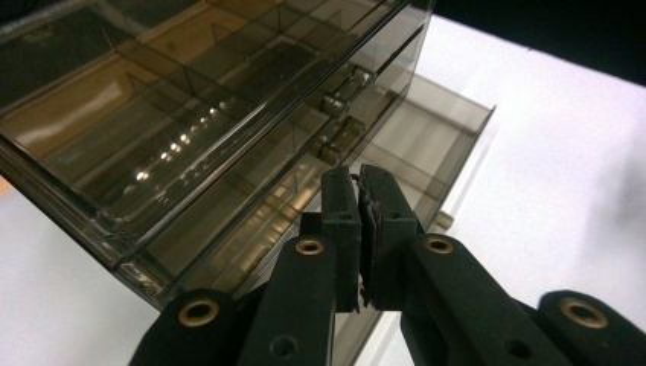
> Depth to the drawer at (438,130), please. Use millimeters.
260mm, roughly.
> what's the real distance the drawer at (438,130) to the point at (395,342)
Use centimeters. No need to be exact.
Around 16cm.
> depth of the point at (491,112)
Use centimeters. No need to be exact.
Close to 23cm.
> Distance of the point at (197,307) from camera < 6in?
Yes.
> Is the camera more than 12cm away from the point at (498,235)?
Yes.
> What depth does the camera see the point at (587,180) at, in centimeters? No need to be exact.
The camera is 24cm from the point at (587,180).
